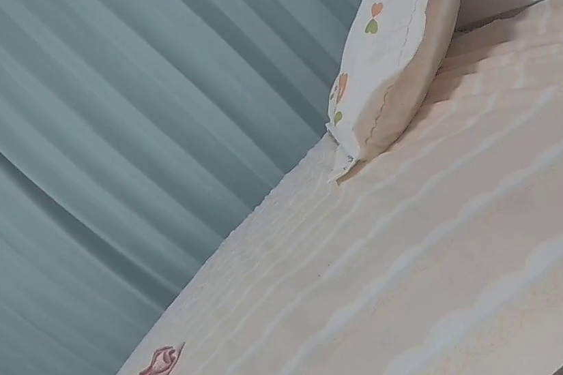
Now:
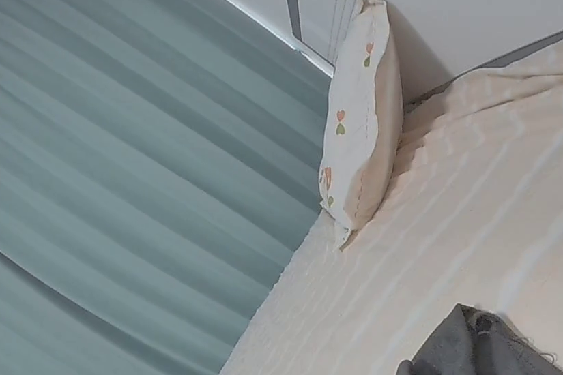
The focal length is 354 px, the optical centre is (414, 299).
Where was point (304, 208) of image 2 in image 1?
[306, 128]
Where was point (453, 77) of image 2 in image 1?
[532, 1]
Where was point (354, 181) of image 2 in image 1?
[374, 97]
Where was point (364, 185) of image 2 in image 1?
[386, 105]
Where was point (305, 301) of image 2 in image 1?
[280, 238]
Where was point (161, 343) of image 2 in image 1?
[126, 249]
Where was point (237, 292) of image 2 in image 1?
[217, 207]
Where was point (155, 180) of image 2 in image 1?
[149, 67]
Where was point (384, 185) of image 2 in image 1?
[412, 112]
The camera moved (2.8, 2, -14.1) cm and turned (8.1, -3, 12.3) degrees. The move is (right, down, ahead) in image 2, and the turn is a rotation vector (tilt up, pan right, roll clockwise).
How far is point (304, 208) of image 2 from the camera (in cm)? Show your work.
Match in image 1: (306, 128)
Lens distortion: too large to triangulate
Depth by eye ≈ 153.0 cm
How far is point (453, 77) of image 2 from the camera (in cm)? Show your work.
Match in image 1: (532, 1)
Lens distortion: too large to triangulate
Depth by eye ≈ 57.5 cm
